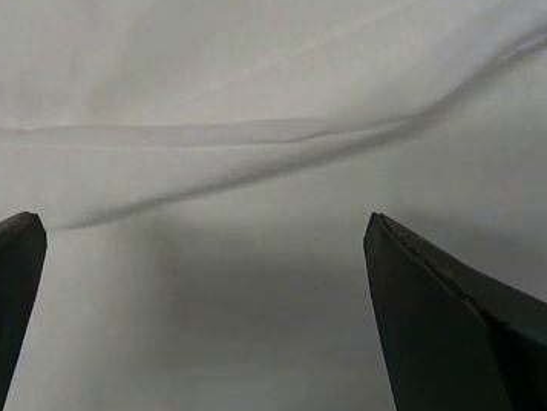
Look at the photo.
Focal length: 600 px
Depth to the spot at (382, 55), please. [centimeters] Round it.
About 17 centimeters from the camera.
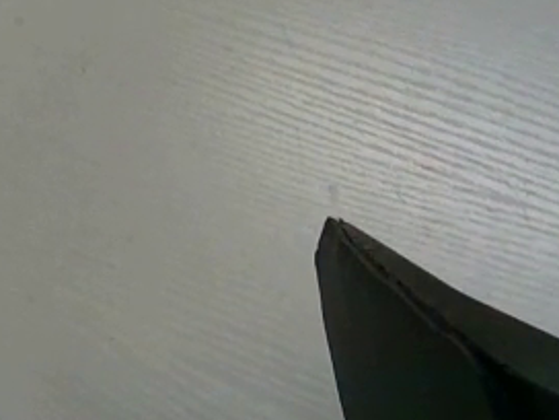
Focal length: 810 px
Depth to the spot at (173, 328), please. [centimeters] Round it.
About 30 centimeters from the camera.
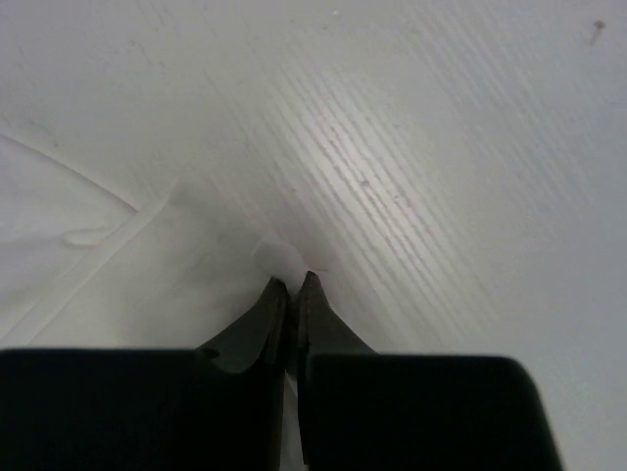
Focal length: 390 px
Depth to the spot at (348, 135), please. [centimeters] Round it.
About 16 centimeters from the camera.
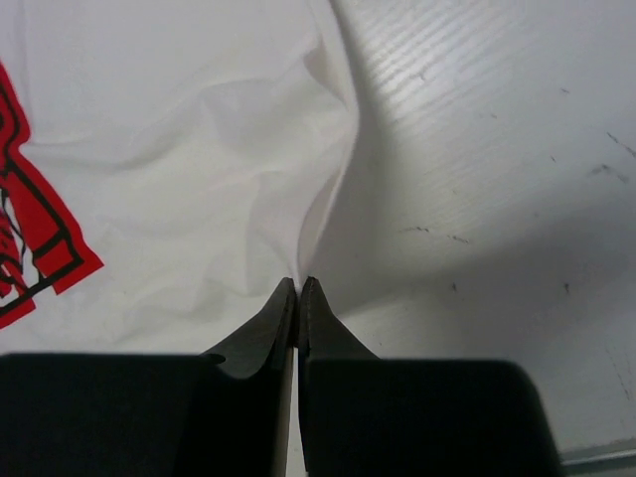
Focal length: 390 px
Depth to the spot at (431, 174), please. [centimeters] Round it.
About 19 centimeters from the camera.
